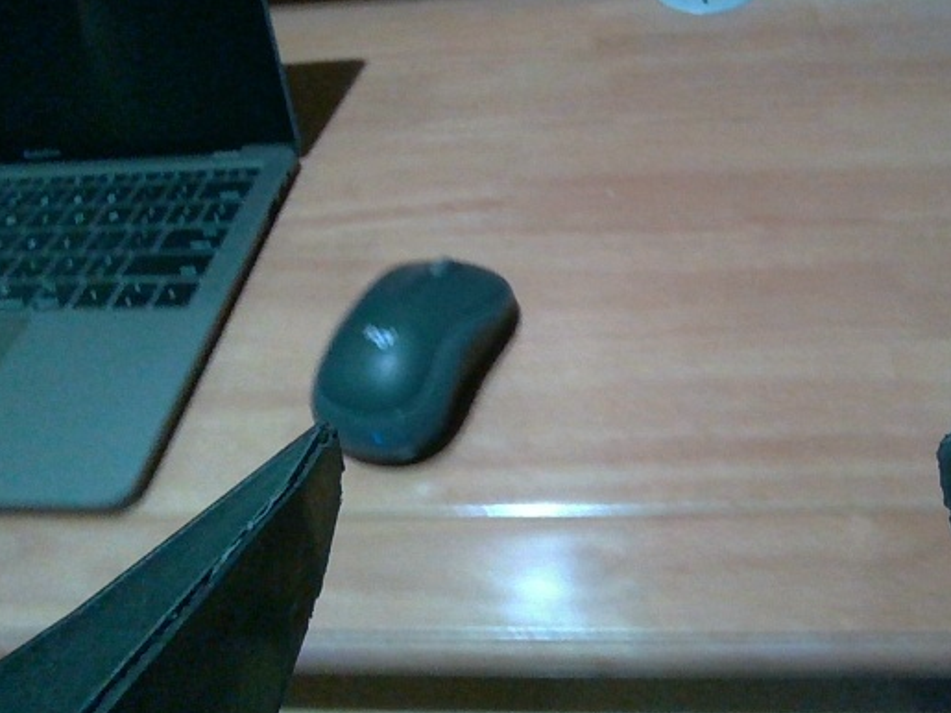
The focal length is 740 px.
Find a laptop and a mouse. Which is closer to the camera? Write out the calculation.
Laptop: pixel (95, 261), depth: about 34.9 cm
Mouse: pixel (412, 359), depth: about 26.5 cm
Compare the depths: 26.5 < 34.9
Closer to the camera: mouse
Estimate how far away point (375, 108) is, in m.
0.449
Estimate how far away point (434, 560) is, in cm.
25.2
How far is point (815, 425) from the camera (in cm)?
27.8
